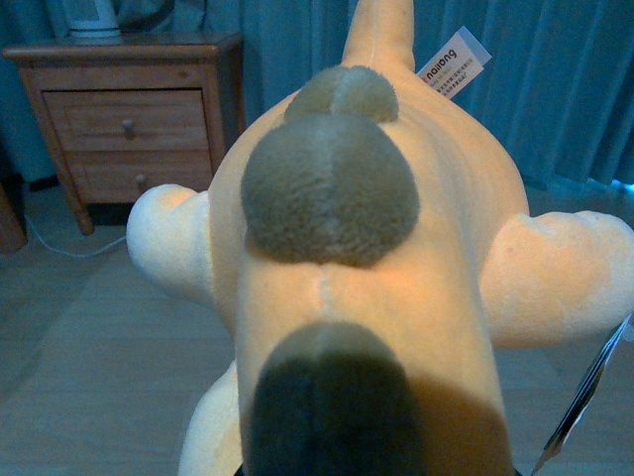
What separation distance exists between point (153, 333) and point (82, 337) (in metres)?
0.149

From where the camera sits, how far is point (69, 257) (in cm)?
106.0

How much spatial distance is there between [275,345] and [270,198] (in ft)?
0.075

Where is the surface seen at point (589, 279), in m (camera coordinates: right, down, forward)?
(0.078, 0.011, 0.112)

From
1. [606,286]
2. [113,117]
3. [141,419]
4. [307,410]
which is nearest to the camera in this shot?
[307,410]

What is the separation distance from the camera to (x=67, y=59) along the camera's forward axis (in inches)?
35.21

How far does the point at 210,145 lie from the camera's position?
1003mm

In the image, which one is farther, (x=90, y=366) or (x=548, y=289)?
(x=90, y=366)

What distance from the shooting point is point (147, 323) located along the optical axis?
0.865 m

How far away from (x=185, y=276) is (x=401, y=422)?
97 mm

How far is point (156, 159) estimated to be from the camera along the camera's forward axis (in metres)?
1.015

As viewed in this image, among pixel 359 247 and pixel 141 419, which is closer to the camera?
pixel 359 247

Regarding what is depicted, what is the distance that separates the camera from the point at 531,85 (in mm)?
1332

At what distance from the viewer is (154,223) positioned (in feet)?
0.462

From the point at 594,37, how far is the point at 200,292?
5.163 feet

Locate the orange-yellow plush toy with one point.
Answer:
(347, 298)

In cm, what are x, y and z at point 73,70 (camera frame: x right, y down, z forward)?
(-56.3, -39.8, 90.6)

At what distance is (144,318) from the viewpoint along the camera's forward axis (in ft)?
2.872
